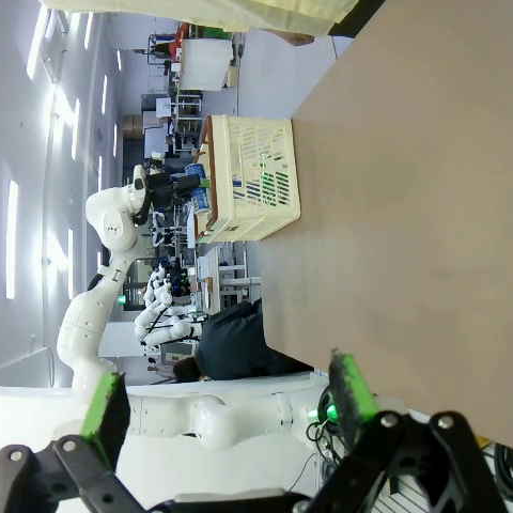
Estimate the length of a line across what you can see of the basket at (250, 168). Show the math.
Actual size ≈ 20.1 cm
Opposite edges: (210, 178), (296, 180)
Size in pixels = sqrt((296 - 210)^2 + (180 - 178)^2) = 86 px
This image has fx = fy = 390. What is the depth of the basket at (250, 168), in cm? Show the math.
Distance = focal length * actual size / size in pixels = 390 * 20.1 / 86 = 91.2 cm
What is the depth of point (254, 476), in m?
1.551
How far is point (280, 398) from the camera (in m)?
0.989
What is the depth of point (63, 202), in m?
4.191
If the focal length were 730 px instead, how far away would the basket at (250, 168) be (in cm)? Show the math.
Distance = focal length * actual size / size in pixels = 730 * 20.1 / 86 = 170.6 cm
